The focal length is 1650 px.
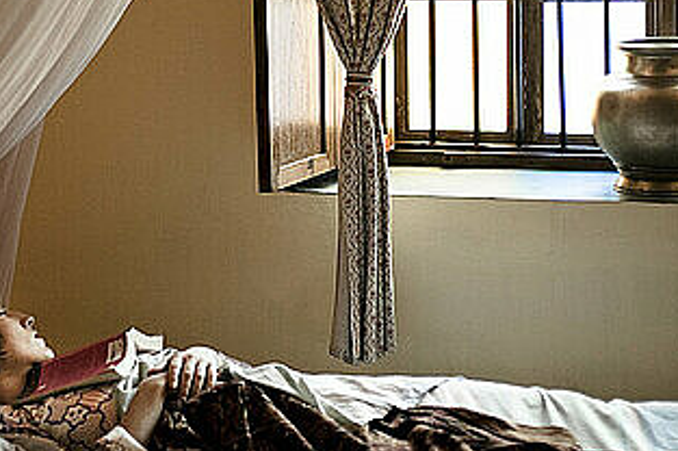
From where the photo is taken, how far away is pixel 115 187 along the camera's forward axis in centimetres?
422

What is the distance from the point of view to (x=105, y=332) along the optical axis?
428 cm

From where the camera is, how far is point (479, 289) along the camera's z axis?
4025 mm

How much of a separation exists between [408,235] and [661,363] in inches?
26.5

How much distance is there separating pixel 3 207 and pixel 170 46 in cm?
76

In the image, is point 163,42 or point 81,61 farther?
point 163,42

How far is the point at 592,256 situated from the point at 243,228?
34.2 inches

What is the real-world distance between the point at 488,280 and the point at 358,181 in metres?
0.42

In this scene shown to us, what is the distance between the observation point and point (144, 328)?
426cm

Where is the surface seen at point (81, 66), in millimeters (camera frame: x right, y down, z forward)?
(-445, -275, 2822)

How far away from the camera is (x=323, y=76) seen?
14.1ft

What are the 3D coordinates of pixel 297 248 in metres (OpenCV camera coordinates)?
(-0.10, 0.06, 4.13)

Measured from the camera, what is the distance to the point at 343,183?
154 inches

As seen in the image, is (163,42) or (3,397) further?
(163,42)

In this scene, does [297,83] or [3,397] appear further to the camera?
[297,83]

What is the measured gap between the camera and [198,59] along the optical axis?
13.5 feet

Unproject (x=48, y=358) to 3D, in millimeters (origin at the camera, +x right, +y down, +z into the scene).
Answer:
(-559, 257, 3166)

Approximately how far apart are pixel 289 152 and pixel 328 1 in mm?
447

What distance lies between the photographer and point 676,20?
4.16m

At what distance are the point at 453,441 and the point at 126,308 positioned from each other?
5.60 feet

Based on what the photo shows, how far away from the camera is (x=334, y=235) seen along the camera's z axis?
4.10m
